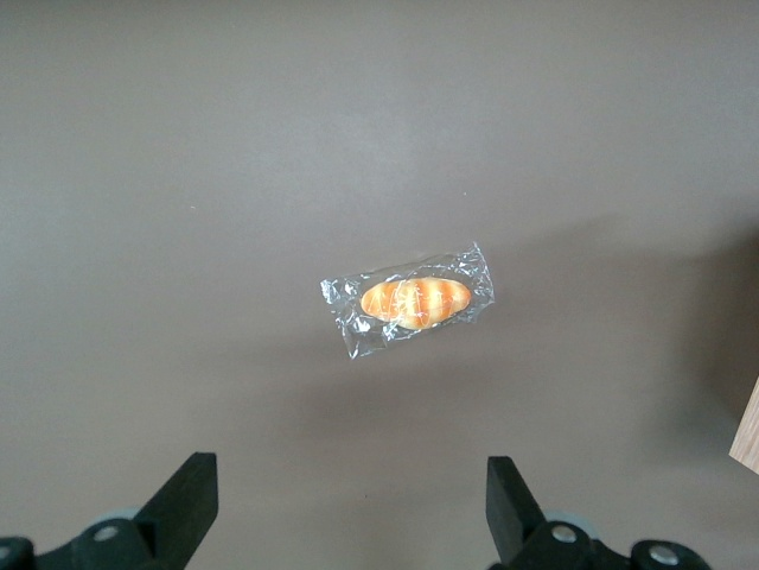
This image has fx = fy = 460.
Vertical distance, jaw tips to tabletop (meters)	0.42
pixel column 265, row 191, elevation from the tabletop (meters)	0.00
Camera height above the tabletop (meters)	0.58
